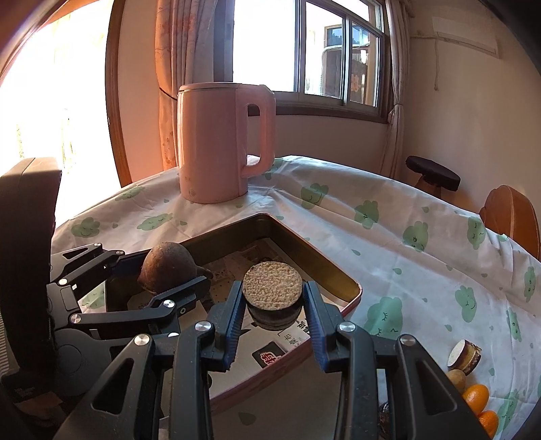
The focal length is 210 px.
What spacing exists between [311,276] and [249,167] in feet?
0.74

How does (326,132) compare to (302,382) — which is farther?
(326,132)

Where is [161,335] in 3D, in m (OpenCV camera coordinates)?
(-0.049, 0.045, 0.074)

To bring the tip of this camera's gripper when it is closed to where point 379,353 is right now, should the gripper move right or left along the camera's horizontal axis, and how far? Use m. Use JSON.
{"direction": "right", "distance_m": 0.040}

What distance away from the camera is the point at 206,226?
0.978 feet

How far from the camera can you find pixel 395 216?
29.1cm

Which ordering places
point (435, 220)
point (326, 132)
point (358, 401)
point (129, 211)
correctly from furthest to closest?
point (326, 132)
point (129, 211)
point (435, 220)
point (358, 401)

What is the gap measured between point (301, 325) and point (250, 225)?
0.13 m

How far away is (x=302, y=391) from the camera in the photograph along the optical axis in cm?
12.6

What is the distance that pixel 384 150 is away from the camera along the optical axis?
1866mm

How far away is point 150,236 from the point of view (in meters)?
0.28

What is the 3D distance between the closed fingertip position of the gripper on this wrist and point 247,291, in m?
0.03

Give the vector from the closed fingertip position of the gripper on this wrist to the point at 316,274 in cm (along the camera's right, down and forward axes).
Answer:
(4.4, 0.6, 8.0)

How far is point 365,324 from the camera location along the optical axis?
17.4 cm

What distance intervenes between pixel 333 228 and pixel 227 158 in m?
0.21

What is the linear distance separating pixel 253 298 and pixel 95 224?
1.165ft

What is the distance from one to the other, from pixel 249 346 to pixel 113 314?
0.11 m

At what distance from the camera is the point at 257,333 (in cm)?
16.8

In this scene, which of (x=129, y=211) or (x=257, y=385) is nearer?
(x=257, y=385)

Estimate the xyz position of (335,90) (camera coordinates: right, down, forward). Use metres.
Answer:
(0.514, -1.170, 1.350)

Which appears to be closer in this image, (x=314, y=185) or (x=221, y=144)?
(x=221, y=144)

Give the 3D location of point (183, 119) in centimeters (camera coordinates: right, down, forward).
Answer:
(-15.1, -19.2, 28.8)

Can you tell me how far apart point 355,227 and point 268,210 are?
0.457 ft

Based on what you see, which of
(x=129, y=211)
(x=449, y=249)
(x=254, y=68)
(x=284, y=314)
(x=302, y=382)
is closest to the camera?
(x=284, y=314)

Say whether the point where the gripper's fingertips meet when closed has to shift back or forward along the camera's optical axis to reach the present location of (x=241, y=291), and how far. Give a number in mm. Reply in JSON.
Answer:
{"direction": "back", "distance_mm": 23}

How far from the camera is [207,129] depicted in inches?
11.57

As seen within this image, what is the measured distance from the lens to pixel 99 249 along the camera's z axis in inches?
5.21
